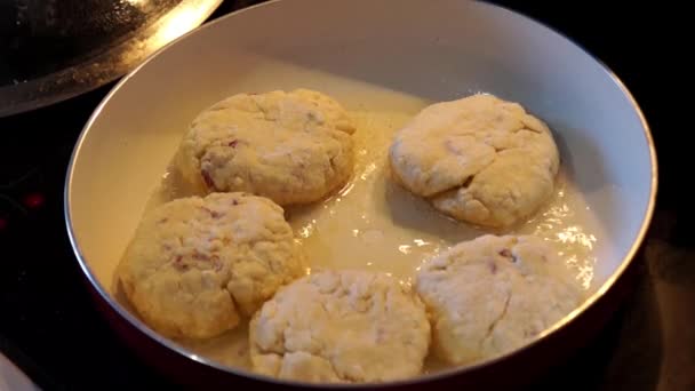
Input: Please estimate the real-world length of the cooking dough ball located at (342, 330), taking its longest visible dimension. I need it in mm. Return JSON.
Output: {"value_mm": 72}
